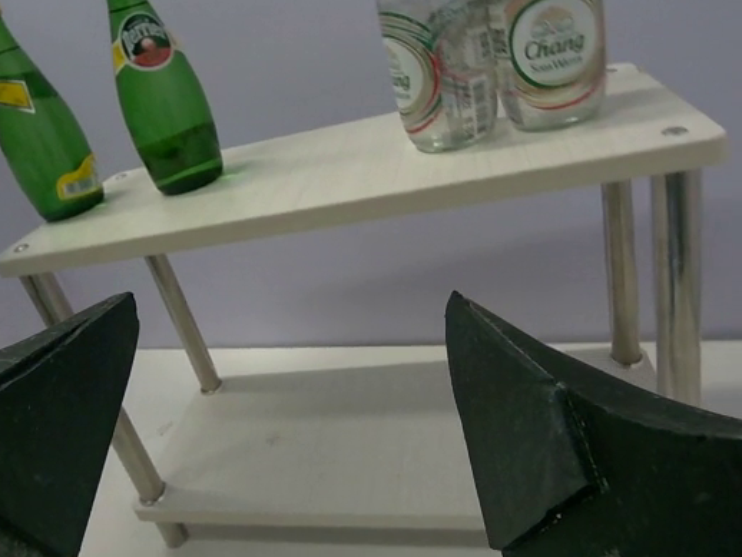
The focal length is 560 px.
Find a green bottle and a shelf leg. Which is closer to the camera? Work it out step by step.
Green bottle: pixel (161, 93), depth ≈ 43.2 cm
Shelf leg: pixel (676, 192), depth ≈ 31.0 cm
Compare the depths: 31.0 < 43.2
Closer: shelf leg
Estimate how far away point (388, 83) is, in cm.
61.8
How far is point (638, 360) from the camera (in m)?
0.537
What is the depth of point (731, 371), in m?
0.579
